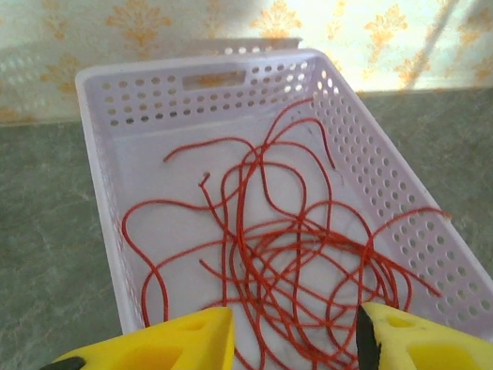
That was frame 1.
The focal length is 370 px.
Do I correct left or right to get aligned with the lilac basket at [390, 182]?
Right
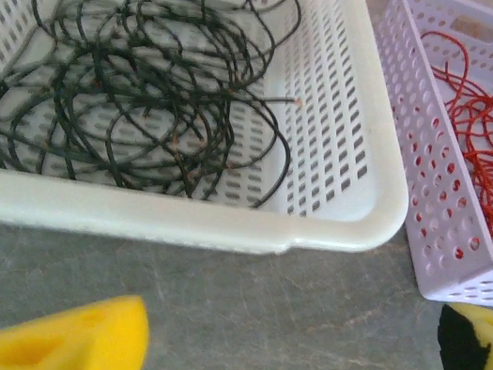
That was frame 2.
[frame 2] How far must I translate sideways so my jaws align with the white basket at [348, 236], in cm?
Right by 2.4cm
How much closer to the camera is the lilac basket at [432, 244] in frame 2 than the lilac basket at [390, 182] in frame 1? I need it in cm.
8.4cm
